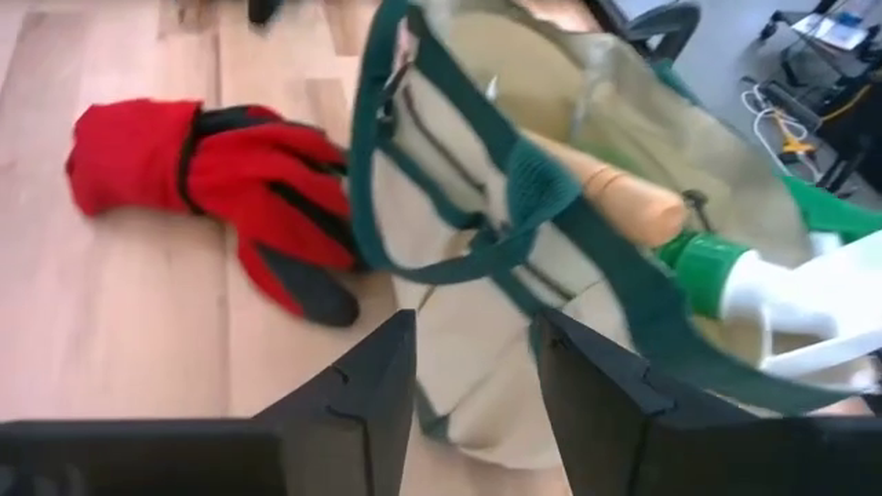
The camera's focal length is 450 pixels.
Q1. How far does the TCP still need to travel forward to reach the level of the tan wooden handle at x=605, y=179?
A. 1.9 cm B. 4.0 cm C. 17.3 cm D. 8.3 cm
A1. B

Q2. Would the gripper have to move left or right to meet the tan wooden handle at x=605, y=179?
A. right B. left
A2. A

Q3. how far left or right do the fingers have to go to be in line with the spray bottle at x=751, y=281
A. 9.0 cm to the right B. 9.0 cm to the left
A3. A

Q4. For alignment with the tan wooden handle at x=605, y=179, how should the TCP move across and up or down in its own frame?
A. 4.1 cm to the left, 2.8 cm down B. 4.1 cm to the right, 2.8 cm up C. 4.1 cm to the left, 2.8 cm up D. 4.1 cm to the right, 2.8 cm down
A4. B

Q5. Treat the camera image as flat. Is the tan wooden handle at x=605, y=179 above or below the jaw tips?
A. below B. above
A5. B

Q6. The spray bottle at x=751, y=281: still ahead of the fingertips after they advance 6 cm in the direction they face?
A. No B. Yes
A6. A

